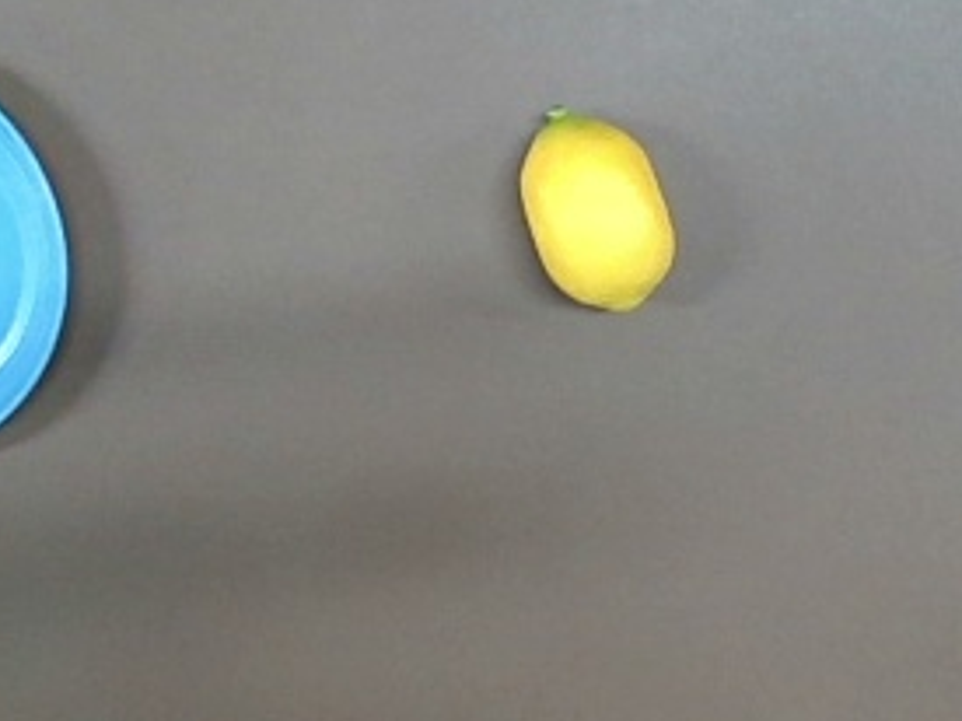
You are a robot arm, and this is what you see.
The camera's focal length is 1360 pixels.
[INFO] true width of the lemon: 6.1 cm
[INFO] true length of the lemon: 9.4 cm
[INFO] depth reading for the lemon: 57.6 cm
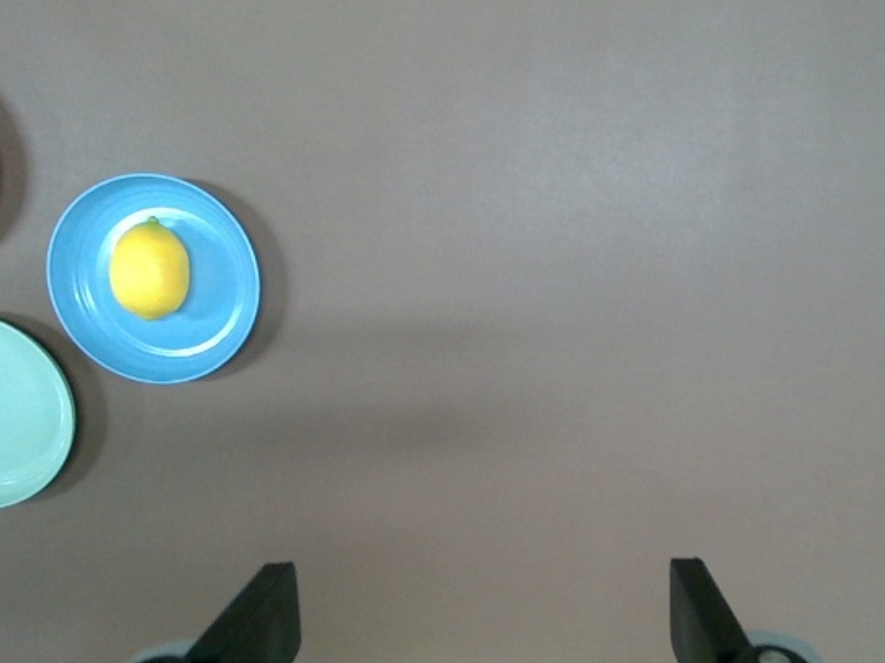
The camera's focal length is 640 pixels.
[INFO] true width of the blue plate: 20.2 cm
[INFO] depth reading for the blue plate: 61.2 cm
